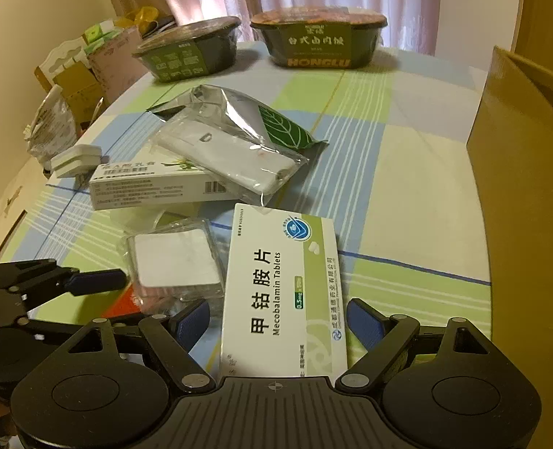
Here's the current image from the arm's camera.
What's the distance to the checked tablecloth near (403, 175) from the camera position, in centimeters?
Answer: Seen from the camera, the checked tablecloth near (403, 175) lies at a depth of 23.2 cm.
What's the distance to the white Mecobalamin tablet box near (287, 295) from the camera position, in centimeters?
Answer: Seen from the camera, the white Mecobalamin tablet box near (287, 295) lies at a depth of 14.9 cm.
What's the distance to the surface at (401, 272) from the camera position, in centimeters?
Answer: Seen from the camera, the surface at (401, 272) lies at a depth of 18.1 cm.
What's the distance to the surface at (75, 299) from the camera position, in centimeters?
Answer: Seen from the camera, the surface at (75, 299) lies at a depth of 20.5 cm.
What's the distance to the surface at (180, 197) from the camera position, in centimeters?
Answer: Seen from the camera, the surface at (180, 197) lies at a depth of 21.1 cm.
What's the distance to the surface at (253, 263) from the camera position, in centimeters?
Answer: Seen from the camera, the surface at (253, 263) lies at a depth of 15.5 cm.
